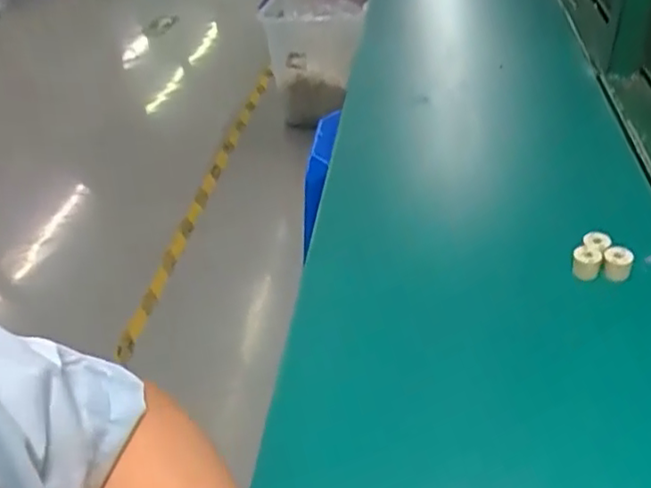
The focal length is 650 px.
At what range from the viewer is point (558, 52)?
0.847 metres

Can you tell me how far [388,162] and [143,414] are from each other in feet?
1.694

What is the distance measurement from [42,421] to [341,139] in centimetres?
51.0

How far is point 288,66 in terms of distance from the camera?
6.200 feet

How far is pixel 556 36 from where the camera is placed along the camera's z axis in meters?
0.886

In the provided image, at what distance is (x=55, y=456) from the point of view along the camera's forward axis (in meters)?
0.273

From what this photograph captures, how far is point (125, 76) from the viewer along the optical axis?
2.295 meters

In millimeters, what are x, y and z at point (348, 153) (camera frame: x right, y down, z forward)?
(25, -100, 717)

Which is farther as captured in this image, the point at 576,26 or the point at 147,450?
the point at 576,26

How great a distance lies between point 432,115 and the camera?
2.622ft

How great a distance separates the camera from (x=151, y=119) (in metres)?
2.553

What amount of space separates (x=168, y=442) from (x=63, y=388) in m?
0.063

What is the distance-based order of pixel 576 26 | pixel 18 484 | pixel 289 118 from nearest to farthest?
pixel 18 484 → pixel 576 26 → pixel 289 118

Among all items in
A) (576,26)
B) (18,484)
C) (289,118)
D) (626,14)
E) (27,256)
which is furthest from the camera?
(289,118)

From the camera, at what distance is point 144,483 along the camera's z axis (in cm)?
29.8

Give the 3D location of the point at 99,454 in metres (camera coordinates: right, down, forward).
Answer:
(-0.101, 0.094, 0.290)

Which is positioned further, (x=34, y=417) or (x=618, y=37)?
(x=618, y=37)

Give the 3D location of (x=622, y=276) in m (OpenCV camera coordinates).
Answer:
(0.223, 0.024, 0.487)

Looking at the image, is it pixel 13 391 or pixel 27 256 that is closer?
pixel 13 391

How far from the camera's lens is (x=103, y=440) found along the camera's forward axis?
29.2cm

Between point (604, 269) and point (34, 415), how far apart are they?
0.401m

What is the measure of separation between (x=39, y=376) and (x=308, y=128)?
189.8cm

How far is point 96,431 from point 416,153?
588 millimetres
